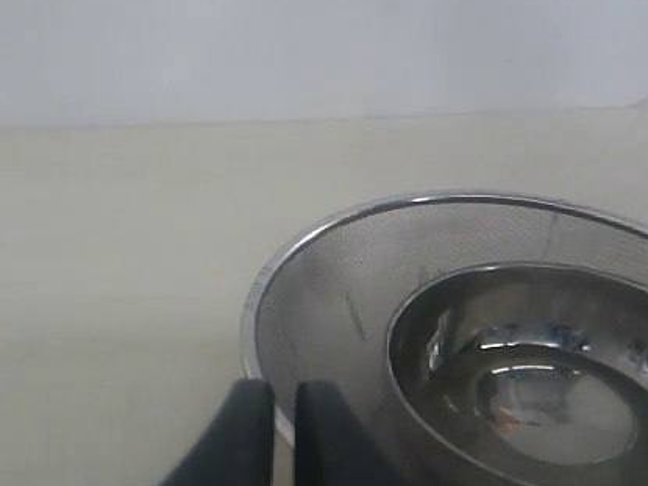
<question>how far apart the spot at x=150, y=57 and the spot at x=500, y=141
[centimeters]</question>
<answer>30.5 centimeters</answer>
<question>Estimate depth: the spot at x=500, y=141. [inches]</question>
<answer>25.9 inches</answer>
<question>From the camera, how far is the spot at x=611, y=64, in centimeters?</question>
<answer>69.9 centimeters</answer>
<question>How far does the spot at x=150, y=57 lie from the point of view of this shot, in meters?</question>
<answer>0.652 meters</answer>
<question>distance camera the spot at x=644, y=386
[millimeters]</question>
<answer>335 millimeters</answer>
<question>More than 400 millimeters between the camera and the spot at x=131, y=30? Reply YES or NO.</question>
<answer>YES</answer>
